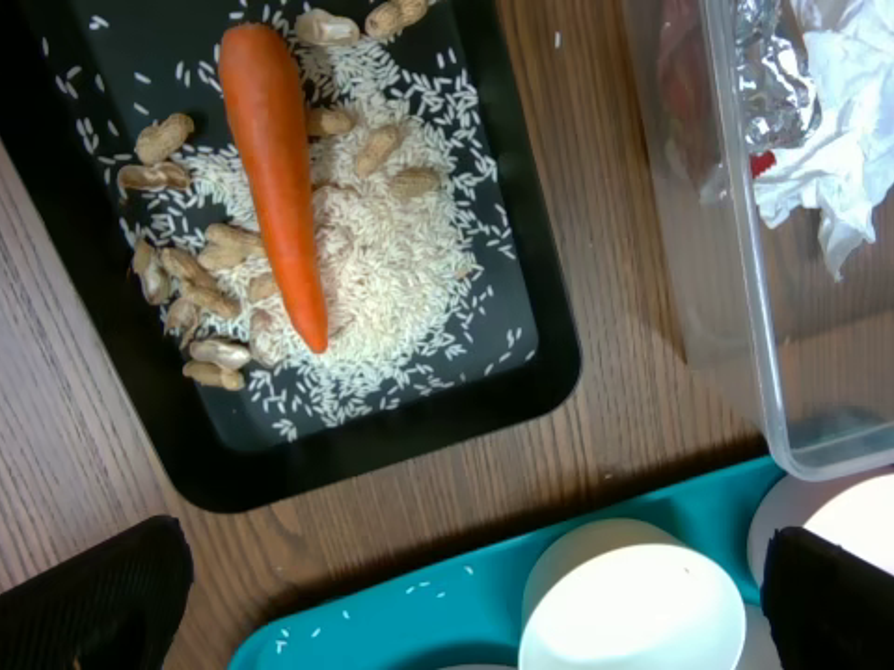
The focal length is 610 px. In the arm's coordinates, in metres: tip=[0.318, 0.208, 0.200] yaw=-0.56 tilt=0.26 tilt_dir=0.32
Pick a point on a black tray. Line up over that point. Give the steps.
Black tray: pixel (230, 464)
Where the gripper would land: (408, 302)
Offset right in the image ≈ -0.087 m
Offset up in the image ≈ -0.077 m
Image right, in the arm's axes = (cos(yaw), sin(yaw)) = (cos(-0.56), sin(-0.56)) = (0.847, -0.531)
Image up, in the arm's axes = (-sin(yaw), cos(yaw)) = (0.531, 0.847)
Move = offset right * image right + offset up * image up = -0.087 * (0.847, -0.531) + (-0.077) * (0.531, 0.847) = (-0.115, -0.019) m
Target = tip + move = (0.318, 0.208) + (-0.115, -0.019) = (0.203, 0.189) m
Distance to move = sqrt((-0.115)^2 + (-0.019)^2) = 0.117 m
Lined up before the move (within 0.02 m)? 0.117 >= 0.02, so no
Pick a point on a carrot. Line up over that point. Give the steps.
Carrot: pixel (259, 73)
Where the gripper would land: (408, 302)
Offset right in the image ≈ -0.055 m
Offset up in the image ≈ 0.095 m
Image right, in the arm's axes = (cos(yaw), sin(yaw)) = (cos(-0.56), sin(-0.56)) = (0.847, -0.531)
Image up, in the arm's axes = (-sin(yaw), cos(yaw)) = (0.531, 0.847)
Move = offset right * image right + offset up * image up = -0.055 * (0.847, -0.531) + 0.095 * (0.531, 0.847) = (0.004, 0.110) m
Target = tip + move = (0.318, 0.208) + (0.004, 0.110) = (0.322, 0.318) m
Distance to move = sqrt(0.004^2 + 0.110^2) = 0.110 m
Lined up before the move (within 0.02 m)? 0.110 >= 0.02, so no
